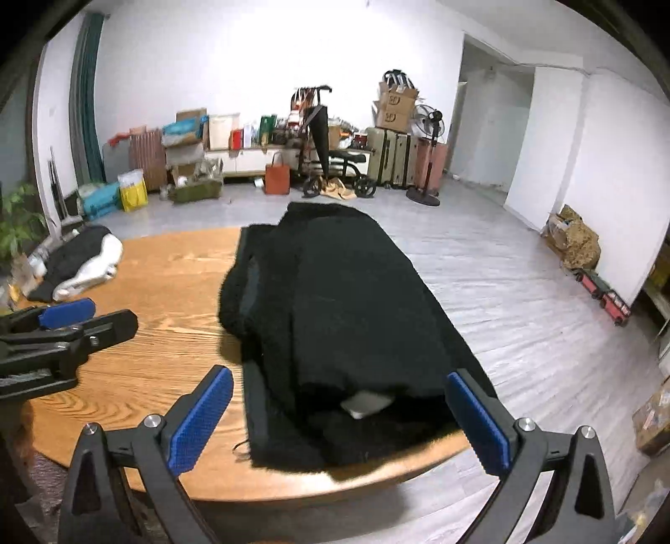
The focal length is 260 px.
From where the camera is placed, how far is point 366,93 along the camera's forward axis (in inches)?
86.04

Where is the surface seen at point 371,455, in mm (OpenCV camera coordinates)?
(39, 184, 243)

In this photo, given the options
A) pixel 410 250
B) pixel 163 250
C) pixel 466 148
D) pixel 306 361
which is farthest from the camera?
pixel 466 148

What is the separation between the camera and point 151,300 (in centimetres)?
45.5

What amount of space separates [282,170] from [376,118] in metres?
1.351

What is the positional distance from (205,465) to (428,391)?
291 millimetres

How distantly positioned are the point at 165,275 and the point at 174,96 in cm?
254.8

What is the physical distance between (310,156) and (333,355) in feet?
7.205

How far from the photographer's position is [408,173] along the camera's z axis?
8.459 ft

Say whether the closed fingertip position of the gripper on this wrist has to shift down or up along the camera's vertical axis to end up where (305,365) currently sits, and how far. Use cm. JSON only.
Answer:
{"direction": "down", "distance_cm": 4.2}

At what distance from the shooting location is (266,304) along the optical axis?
0.385m

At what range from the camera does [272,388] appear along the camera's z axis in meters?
0.305

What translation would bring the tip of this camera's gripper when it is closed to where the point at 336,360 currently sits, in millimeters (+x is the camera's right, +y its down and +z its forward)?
(-1, 36, 131)

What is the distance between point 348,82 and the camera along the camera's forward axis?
6.770 feet

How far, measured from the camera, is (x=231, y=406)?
0.320 m

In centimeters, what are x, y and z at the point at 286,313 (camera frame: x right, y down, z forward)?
(-7.6, 3.4, 38.1)

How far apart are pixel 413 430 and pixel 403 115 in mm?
2831

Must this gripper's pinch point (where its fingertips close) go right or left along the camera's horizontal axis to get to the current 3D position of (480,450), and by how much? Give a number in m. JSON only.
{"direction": "right", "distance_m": 0.051}

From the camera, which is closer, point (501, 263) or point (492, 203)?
point (501, 263)

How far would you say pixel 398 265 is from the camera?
436 millimetres

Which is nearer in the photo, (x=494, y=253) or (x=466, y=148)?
(x=494, y=253)

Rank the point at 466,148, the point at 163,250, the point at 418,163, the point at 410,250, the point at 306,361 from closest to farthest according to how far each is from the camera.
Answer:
the point at 306,361 → the point at 163,250 → the point at 410,250 → the point at 418,163 → the point at 466,148

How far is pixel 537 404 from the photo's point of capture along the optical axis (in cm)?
76.8

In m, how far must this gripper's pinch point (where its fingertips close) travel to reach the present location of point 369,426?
0.172

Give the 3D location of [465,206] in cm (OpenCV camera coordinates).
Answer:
(151.5, -99.5, 266.7)

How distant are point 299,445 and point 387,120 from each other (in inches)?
111.66

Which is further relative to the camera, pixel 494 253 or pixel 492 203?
pixel 492 203
